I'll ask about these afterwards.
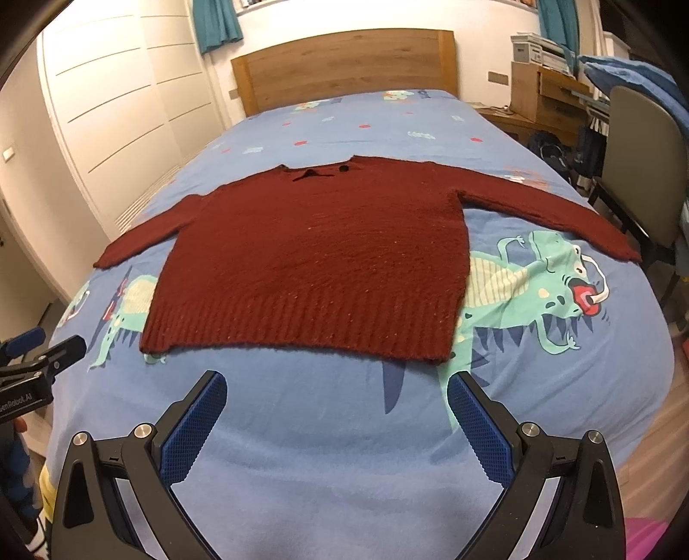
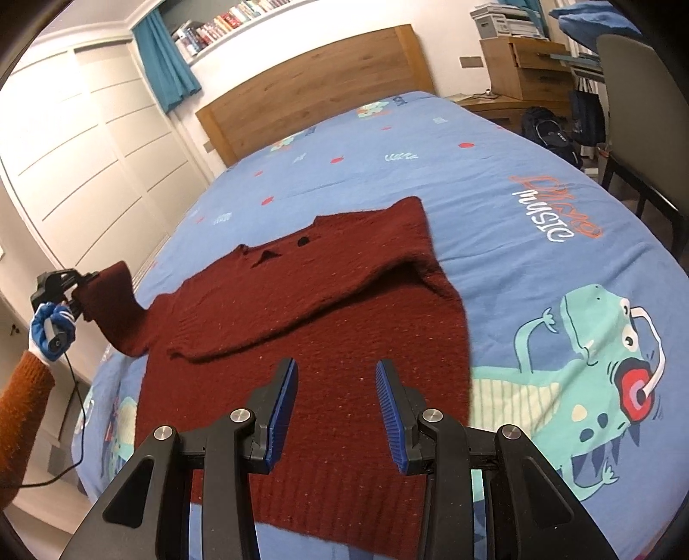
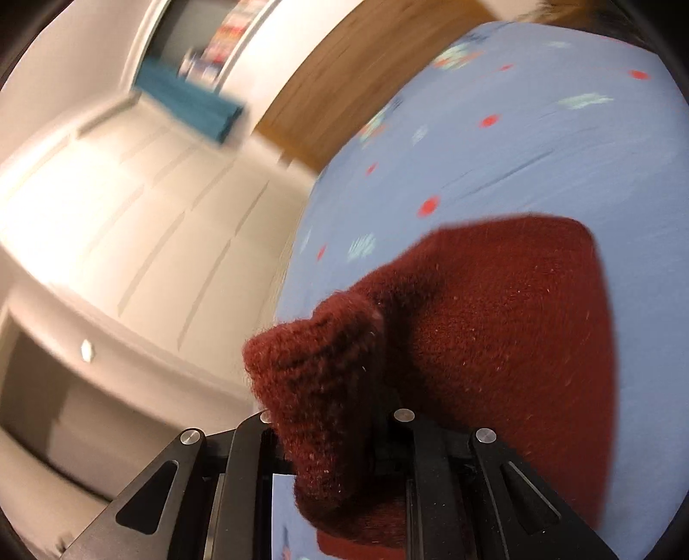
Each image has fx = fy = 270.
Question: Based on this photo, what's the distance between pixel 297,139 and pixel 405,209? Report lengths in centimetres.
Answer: About 126.2 cm apart.

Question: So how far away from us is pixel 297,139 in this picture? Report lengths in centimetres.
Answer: I'd estimate 140.5 cm.

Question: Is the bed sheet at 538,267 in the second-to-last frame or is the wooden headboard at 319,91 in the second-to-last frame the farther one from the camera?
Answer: The farther one is the wooden headboard.

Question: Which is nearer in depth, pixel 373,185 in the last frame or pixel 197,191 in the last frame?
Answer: Pixel 373,185 in the last frame is closer to the camera.

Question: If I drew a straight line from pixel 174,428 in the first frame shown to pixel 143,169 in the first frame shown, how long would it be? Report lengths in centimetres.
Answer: Roughly 159.4 cm in a straight line.

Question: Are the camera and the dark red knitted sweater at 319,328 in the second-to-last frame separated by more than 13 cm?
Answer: yes

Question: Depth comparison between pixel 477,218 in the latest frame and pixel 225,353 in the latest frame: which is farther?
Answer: Pixel 225,353 in the latest frame lies farther out.

